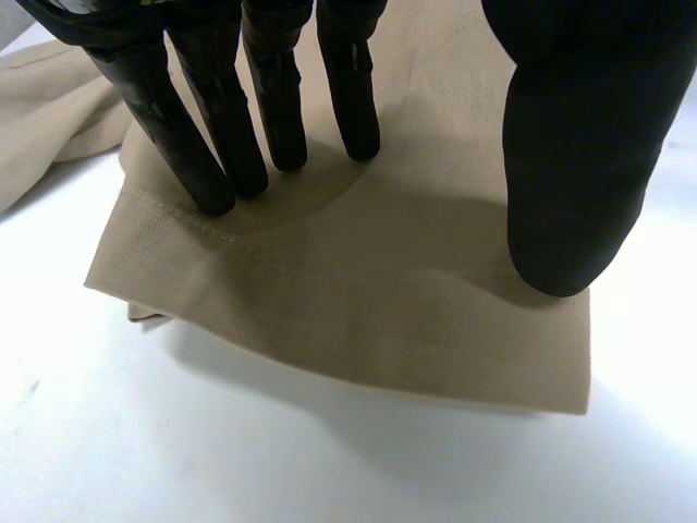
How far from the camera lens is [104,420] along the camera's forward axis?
0.185m

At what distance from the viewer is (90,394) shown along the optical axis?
0.630 ft

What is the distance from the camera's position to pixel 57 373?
202 millimetres

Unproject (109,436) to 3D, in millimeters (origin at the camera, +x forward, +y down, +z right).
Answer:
(181, 73, -102)

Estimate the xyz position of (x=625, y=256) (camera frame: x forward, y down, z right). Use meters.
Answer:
(0.186, -0.004, 0.121)

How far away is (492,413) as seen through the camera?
160mm

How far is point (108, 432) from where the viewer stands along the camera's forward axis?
0.597 feet

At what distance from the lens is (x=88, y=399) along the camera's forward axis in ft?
0.628

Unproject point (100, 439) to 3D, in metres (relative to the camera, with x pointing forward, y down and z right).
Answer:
(0.181, 0.074, -0.106)

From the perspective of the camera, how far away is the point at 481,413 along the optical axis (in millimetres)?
160

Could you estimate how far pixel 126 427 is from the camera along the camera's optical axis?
0.596 ft

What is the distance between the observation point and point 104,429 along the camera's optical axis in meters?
0.183
